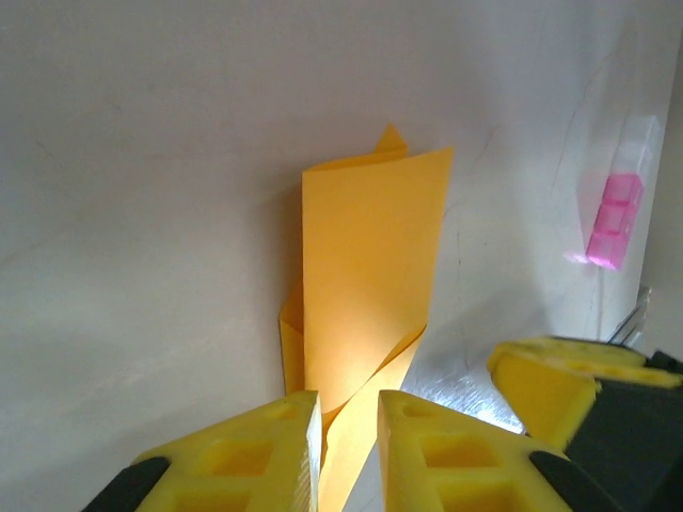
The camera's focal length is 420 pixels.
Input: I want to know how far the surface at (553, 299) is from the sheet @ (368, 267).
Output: The segment joining the surface at (553, 299) and the sheet @ (368, 267) has a length of 255 millimeters.
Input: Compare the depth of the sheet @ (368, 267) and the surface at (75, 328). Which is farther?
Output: Of the sheet @ (368, 267) and the surface at (75, 328), the one farther from the camera is the sheet @ (368, 267).
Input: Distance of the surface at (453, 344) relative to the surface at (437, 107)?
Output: The distance separating the surface at (437, 107) and the surface at (453, 344) is roughly 139 millimeters.
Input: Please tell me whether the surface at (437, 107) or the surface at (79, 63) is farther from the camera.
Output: When the surface at (437, 107) and the surface at (79, 63) are compared by camera distance, the farther is the surface at (437, 107).
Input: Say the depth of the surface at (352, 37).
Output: The range from the camera to the surface at (352, 37) is 159 millimeters.
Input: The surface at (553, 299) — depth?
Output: The surface at (553, 299) is at a depth of 357 millimeters.
